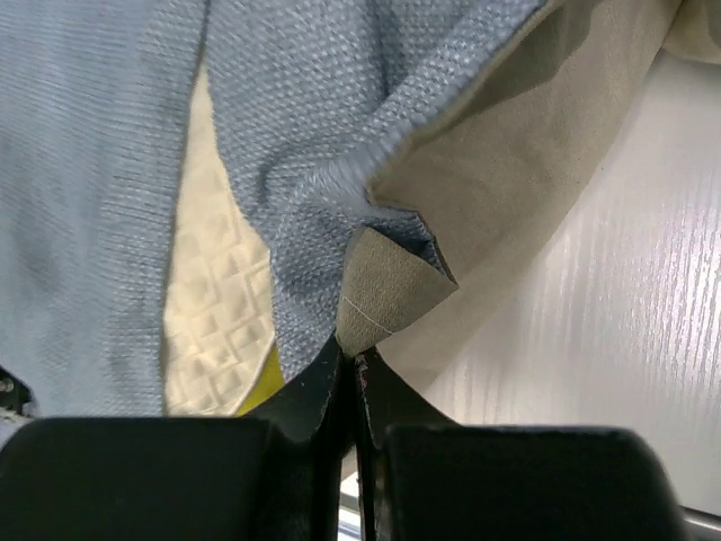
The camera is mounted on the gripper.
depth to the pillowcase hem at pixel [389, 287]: 11.7 centimetres
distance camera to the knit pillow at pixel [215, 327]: 17.3 centimetres
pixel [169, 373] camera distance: 17.9 centimetres
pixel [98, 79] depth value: 18.3 centimetres
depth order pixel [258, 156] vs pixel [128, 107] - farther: Pixel [128, 107]
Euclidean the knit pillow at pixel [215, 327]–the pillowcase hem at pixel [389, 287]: 8.7 centimetres
